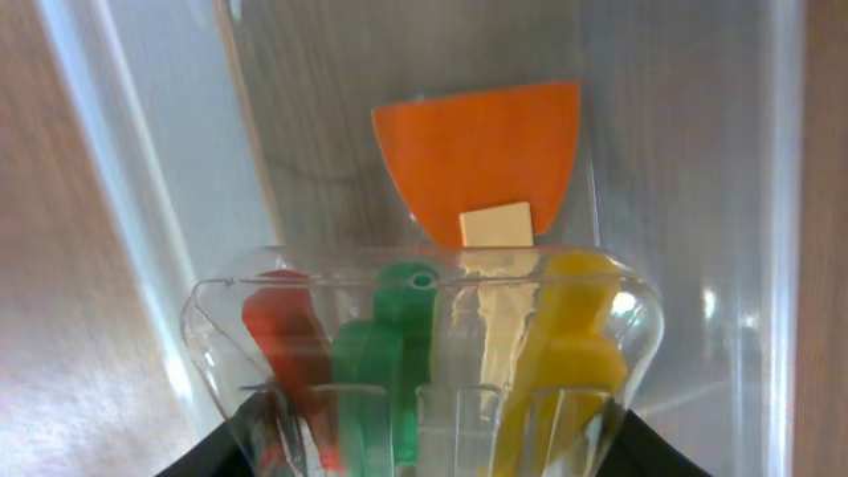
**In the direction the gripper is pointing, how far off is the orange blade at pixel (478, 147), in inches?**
approx. 5.2 in

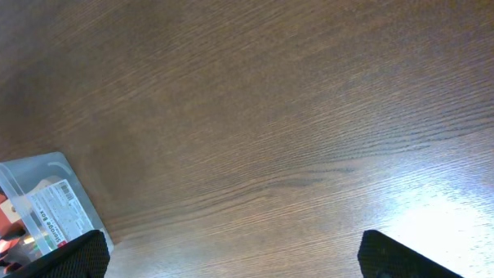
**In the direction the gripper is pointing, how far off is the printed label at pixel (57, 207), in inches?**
approx. 7.4 in

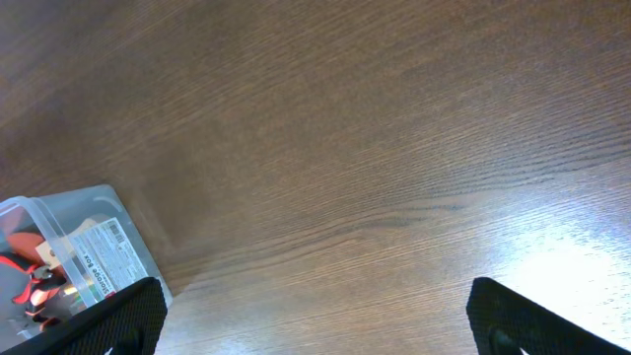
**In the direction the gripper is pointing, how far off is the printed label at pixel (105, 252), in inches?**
approx. 7.3 in

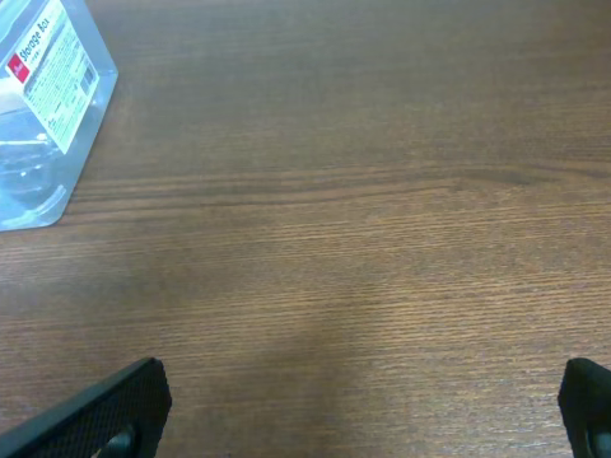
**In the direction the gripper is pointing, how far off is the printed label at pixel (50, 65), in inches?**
approx. 7.2 in

